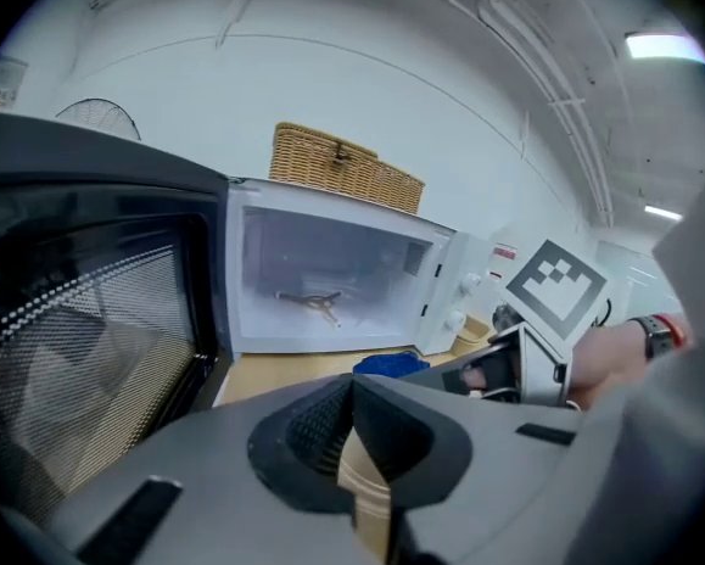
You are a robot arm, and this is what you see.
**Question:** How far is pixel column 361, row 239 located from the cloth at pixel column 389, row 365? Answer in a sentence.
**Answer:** The distance from pixel column 361, row 239 to the cloth at pixel column 389, row 365 is 41.0 centimeters.

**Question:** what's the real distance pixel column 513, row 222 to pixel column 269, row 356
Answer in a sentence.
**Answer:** Going straight from pixel column 513, row 222 to pixel column 269, row 356 covers 217.7 centimeters.

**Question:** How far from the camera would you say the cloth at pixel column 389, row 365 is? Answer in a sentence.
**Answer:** The camera is separated from the cloth at pixel column 389, row 365 by 17.7 centimeters.

